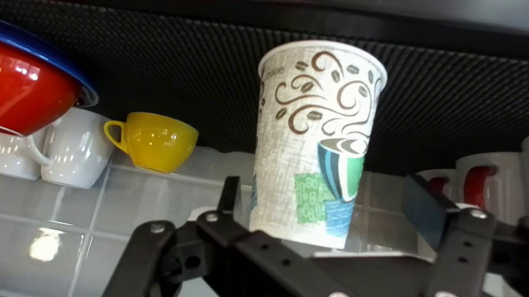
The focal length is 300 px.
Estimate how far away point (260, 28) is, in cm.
17.3
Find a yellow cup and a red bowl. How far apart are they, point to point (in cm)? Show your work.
Yellow cup: pixel (161, 142), depth ≈ 38.3 cm
Red bowl: pixel (33, 95), depth ≈ 23.7 cm
Gap in the image plane ≈ 6.0 cm
Depth gap = 38.3 − 23.7 = 14.6 cm
Distance = √(gap in the image plane² + depth gap²) = √(6.0² + 14.6²) = 15.8 cm
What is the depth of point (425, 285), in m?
0.07
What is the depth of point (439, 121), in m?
0.25
